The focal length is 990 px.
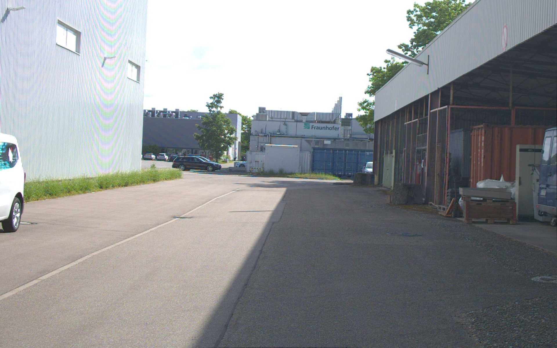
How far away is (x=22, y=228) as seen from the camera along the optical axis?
18072 millimetres

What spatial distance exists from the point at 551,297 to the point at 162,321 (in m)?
4.71

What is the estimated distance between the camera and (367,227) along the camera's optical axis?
72.1ft

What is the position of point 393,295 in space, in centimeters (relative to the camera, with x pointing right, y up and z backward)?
(134, -142, -1144)

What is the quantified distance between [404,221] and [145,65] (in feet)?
123

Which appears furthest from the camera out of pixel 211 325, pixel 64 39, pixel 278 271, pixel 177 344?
pixel 64 39

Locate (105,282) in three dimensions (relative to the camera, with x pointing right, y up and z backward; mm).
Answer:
(-2087, -1363, -12124)

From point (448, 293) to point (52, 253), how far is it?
6445 millimetres

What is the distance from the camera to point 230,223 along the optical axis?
23.5m

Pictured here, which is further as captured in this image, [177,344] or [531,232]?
[531,232]

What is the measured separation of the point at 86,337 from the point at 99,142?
127 ft

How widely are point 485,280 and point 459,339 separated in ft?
14.1

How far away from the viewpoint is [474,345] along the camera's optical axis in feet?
27.3

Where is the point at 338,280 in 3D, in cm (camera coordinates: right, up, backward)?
(78, -138, -1253)

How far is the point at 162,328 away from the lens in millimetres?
8897

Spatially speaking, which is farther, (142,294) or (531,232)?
(531,232)

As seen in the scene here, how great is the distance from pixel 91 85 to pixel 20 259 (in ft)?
103

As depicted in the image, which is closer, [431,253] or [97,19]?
[431,253]

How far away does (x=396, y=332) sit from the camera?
885 centimetres

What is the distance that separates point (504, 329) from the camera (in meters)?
9.23

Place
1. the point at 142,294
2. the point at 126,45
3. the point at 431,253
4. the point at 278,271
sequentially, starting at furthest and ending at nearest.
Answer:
the point at 126,45 > the point at 431,253 > the point at 278,271 > the point at 142,294

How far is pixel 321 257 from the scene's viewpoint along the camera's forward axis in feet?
50.4

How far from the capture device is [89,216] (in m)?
23.8
